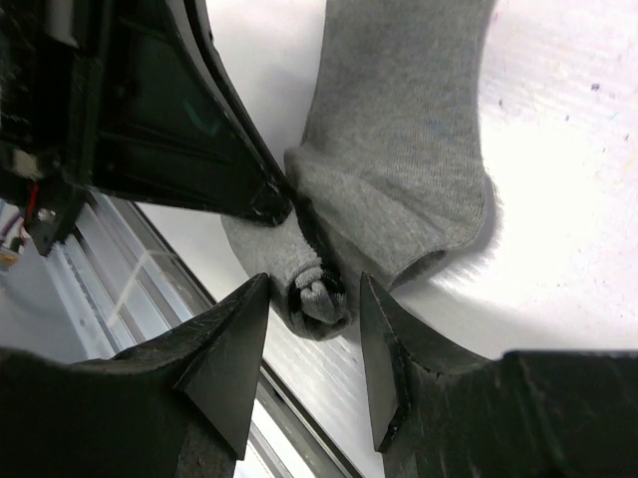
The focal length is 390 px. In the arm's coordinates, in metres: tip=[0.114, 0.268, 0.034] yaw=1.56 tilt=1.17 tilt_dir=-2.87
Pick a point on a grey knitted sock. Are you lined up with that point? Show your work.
Grey knitted sock: pixel (386, 164)
Where the gripper would land if lowered vertically: (313, 285)
Error right in the picture ≈ 0.021 m
Error up in the picture ≈ 0.050 m
Picture right, in the arm's axes = (cos(yaw), sin(yaw)) = (cos(1.56), sin(1.56)) = (0.011, 1.000)
Picture up, in the arm's axes = (-sin(yaw), cos(yaw)) = (-1.000, 0.011)
Move = error right * picture right + error up * picture up = 0.021 * (0.011, 1.000) + 0.050 * (-1.000, 0.011) = (-0.050, 0.022) m
New position = tip + move = (0.114, 0.268) + (-0.050, 0.022) = (0.064, 0.290) m
Distance to move = sqrt((-0.050)^2 + 0.022^2) = 0.055 m
Lined up (within 0.02 m)? 0.055 >= 0.02, so no
